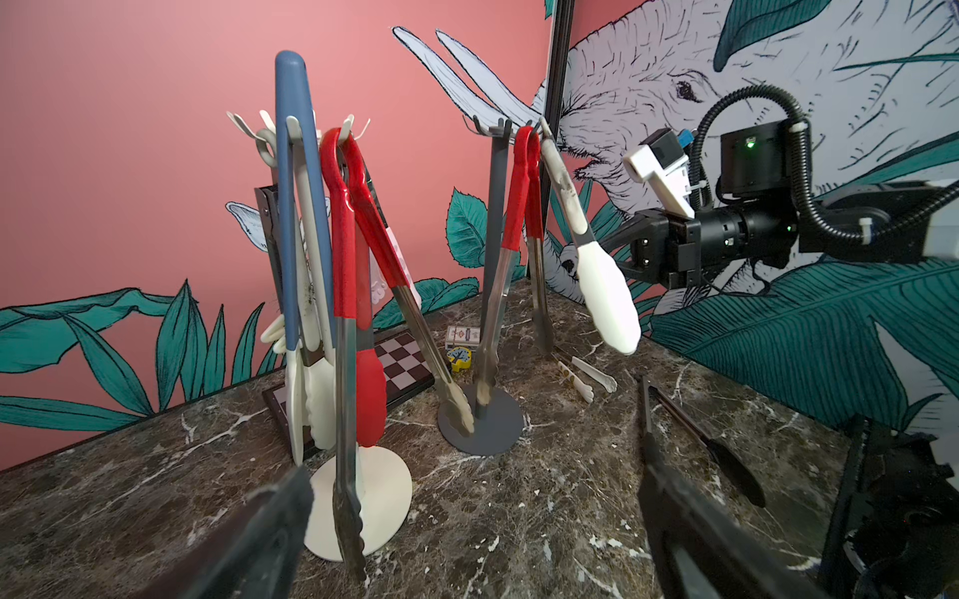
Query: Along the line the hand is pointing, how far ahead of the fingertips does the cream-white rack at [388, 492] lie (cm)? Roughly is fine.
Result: That'd be 22 centimeters.
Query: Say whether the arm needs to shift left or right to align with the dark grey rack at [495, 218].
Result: Easy: right.
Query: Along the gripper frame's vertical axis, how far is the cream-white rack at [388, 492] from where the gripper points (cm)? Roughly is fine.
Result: It's 33 centimeters down.
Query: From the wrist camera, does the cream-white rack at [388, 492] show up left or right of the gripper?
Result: Confirmed: left.
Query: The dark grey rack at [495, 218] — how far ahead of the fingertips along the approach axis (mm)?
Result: 330 millimeters in the pointing direction.
